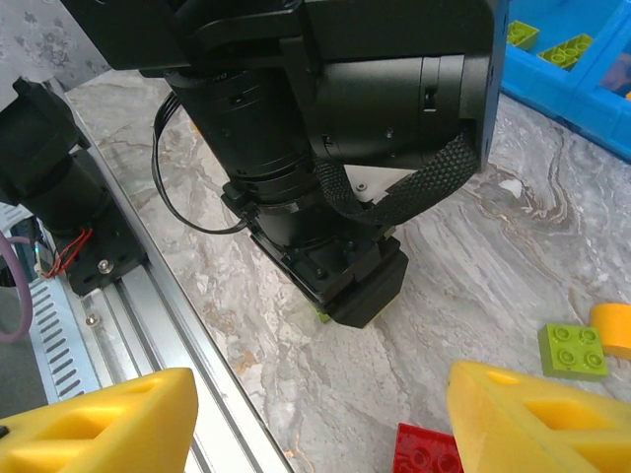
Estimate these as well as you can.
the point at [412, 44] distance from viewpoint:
10.5 cm
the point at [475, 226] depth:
33.5 cm
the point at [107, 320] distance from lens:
33.5 cm
